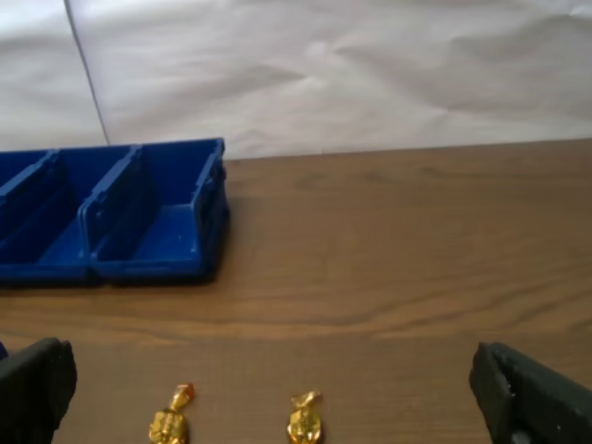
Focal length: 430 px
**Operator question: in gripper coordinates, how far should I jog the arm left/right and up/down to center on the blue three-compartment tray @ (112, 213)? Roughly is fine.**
Left by 16 centimeters; down by 12 centimeters

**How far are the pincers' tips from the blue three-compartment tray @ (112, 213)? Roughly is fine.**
Approximately 33 centimeters

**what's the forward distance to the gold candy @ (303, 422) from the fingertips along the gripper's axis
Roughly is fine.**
Approximately 10 centimeters

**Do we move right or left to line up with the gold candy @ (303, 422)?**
Right

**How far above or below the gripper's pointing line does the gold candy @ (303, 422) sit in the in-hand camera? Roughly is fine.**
Down by 16 centimeters

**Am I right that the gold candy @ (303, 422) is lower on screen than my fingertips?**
Yes

